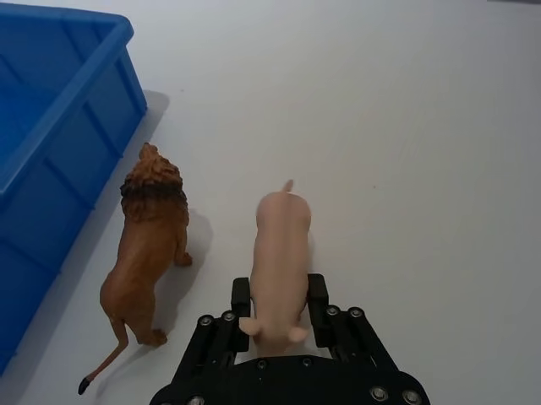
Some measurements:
**Question:** Work out how far the spot at (121, 110) is from the camera's viewpoint.
**Answer:** 9.6 in.

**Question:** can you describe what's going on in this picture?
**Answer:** a black gripper reaches in from the bottom with a pink toy pig between its fingers. a brown toy lion stands to the left, near a blue plastic bin. everything is on a plain, pale surface.

**Question:** Compare the depth of the spot at (287, 114) and the pale pink pig at (279, 245); which is closer to the camera?
**Answer:** The pale pink pig at (279, 245).

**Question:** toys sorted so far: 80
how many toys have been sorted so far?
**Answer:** 80 toys

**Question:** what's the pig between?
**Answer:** the black gripper fingers

**Question:** Depth estimate for the brown lion at (153, 245), please.
**Answer:** 6.3 in.

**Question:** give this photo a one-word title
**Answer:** animals

**Question:** What is the depth separation between the box wall at (59, 110) and the spot at (172, 131), the farther of the two?
**Answer:** 3.5 in.

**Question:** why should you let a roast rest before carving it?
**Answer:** resting lets the juices settle back into the meat so it stays moist when you cut it.

